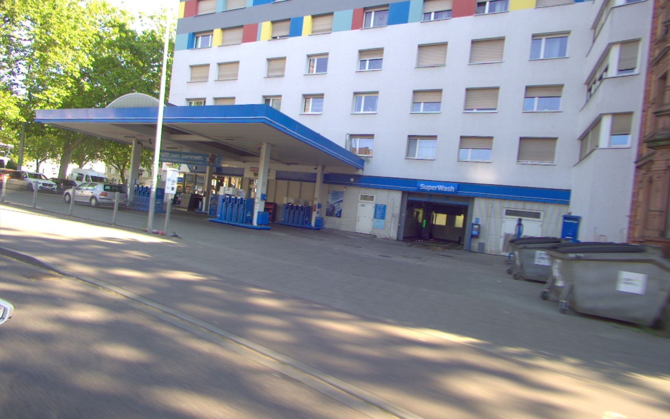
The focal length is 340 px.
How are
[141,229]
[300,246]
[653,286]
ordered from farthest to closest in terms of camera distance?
[300,246], [141,229], [653,286]

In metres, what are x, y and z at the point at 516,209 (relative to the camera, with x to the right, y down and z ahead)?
(10.19, -0.51, 19.45)

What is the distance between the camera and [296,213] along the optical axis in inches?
952

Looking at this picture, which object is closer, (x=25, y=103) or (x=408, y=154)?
(x=408, y=154)

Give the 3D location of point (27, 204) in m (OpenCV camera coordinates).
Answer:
(-13.60, -0.61, 15.15)

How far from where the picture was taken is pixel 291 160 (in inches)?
908

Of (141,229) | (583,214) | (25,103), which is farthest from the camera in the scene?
(25,103)

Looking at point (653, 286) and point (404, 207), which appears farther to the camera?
point (404, 207)

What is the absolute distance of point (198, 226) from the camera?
15330 mm

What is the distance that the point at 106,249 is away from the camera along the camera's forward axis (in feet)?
24.8

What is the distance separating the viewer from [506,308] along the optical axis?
6.53 m

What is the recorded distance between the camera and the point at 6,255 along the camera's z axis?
6.59 meters

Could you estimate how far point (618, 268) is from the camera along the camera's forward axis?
6.17m

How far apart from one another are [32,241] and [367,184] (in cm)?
1793

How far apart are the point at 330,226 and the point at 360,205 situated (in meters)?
2.65

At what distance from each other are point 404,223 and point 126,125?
1691 cm

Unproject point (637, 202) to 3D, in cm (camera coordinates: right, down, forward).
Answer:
(1160, -60, 1330)

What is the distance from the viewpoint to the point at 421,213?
97.9 feet

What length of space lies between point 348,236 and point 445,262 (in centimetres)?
803

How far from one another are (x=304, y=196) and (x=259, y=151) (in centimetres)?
563

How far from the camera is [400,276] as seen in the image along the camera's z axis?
867cm

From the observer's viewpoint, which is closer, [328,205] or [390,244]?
[390,244]

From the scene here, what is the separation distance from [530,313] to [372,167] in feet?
56.9
